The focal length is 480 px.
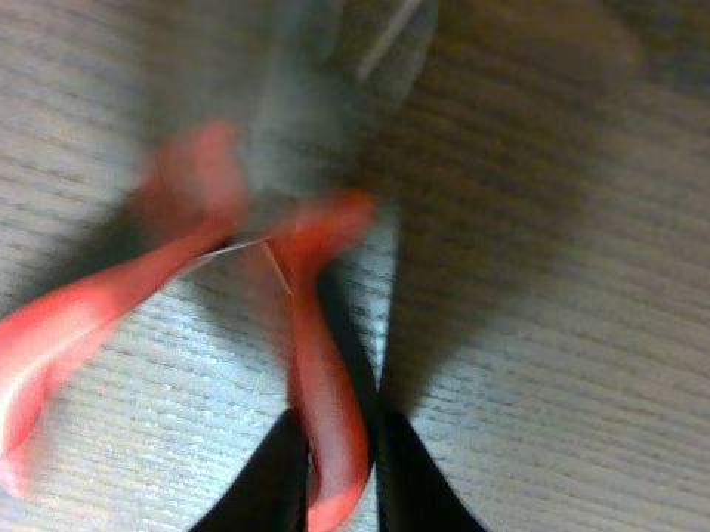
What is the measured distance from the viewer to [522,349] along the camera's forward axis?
0.084 meters

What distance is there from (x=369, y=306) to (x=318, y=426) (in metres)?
0.026

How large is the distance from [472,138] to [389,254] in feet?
0.069

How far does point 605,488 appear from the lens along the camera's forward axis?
0.341 ft

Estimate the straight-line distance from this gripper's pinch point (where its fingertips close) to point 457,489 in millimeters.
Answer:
32

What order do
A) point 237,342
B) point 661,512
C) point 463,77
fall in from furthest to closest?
1. point 661,512
2. point 237,342
3. point 463,77

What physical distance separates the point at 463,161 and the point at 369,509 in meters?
0.083

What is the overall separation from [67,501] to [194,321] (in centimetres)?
7.1

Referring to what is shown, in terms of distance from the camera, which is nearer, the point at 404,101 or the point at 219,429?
the point at 404,101

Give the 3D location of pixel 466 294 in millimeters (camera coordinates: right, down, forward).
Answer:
(18, 5, 78)

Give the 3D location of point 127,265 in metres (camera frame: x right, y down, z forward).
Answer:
(-0.037, 0.000, 0.077)

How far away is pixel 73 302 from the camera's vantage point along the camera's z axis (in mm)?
80

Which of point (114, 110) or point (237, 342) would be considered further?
point (237, 342)

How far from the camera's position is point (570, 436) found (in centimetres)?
9.6

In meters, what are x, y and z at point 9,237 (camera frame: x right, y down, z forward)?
(-0.055, -0.005, 0.075)

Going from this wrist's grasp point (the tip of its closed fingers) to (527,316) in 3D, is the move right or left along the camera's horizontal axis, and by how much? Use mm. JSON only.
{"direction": "right", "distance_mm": 31}

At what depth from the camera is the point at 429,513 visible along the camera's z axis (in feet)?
0.191

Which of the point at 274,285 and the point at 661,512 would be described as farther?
the point at 661,512

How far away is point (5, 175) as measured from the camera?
2.73 inches

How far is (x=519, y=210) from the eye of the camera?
0.229 ft

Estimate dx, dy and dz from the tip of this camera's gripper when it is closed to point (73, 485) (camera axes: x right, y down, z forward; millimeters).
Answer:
(-64, 18, 16)

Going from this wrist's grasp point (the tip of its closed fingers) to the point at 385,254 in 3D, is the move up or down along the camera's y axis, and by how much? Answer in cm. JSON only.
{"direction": "up", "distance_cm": 3.6}

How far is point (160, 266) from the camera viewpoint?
0.077 m

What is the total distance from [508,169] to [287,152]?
30mm

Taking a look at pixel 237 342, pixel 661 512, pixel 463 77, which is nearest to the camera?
pixel 463 77

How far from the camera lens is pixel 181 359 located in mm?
88
